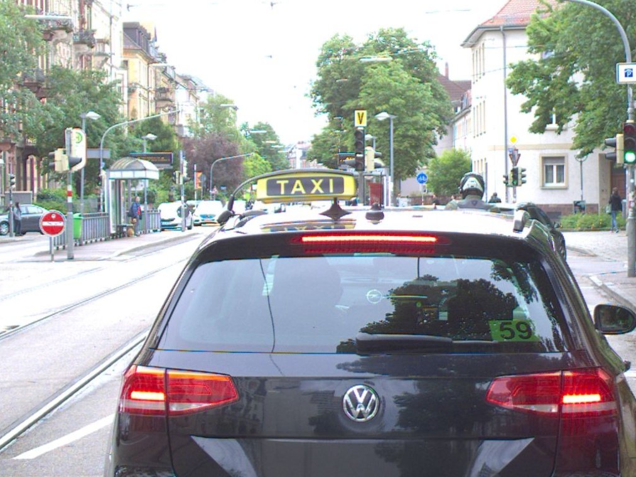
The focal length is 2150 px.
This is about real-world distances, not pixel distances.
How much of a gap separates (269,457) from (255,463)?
4.4 inches

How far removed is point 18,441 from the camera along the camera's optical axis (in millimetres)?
13581

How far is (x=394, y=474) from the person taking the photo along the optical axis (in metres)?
6.34

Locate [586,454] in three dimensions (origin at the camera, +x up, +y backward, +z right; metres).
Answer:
(-0.64, -6.41, 0.80)

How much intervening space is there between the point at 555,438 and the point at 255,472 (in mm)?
902

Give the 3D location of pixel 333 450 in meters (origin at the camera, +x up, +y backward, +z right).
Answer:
(-0.62, -6.37, 0.04)

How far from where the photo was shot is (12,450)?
1332 centimetres

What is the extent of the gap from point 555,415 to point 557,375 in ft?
0.43

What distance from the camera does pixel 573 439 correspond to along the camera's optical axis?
6376mm

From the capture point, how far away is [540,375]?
6329mm

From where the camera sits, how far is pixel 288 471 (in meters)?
6.35

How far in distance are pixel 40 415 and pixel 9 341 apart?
844 cm

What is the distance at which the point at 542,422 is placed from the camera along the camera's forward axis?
20.7 ft

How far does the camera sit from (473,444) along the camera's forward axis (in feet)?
20.7

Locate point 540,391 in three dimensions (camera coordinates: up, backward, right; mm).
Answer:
(-451, -6353, 659)

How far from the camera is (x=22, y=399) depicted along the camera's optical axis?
16.6 m

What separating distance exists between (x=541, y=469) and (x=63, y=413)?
972 cm

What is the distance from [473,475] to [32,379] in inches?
490
